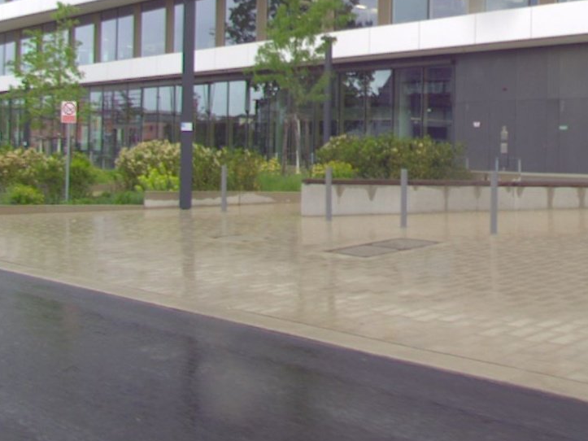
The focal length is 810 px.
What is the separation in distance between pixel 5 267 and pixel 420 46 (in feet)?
71.7

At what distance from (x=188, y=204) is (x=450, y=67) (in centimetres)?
1631

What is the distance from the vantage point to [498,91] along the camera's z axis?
95.7ft

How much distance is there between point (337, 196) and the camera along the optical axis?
15131 millimetres

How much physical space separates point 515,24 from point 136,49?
2644cm

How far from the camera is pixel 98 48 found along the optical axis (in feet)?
165

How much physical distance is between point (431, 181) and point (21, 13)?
41773 millimetres

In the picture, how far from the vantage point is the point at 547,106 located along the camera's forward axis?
90.2ft

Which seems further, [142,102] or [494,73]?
[142,102]

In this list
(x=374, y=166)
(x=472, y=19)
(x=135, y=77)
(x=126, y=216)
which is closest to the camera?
(x=126, y=216)

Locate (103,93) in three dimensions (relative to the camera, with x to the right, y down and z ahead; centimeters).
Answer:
(-1133, -752, 5106)

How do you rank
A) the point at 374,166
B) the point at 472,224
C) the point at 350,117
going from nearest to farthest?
the point at 472,224 < the point at 374,166 < the point at 350,117

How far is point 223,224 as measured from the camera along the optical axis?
16.3 meters

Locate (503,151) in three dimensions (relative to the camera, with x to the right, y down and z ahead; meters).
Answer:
(7.69, -2.41, 29.05)

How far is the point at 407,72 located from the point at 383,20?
228cm

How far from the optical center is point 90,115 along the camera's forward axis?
26.0 m

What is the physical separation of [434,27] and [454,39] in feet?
3.53

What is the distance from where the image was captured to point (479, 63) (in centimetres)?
2979

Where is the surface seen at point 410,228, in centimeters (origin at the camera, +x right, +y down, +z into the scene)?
(193, 13, 1330)

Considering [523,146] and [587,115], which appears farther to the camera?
[523,146]

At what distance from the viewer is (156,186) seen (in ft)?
64.4

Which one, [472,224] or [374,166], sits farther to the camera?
[374,166]

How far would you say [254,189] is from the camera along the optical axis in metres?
18.5
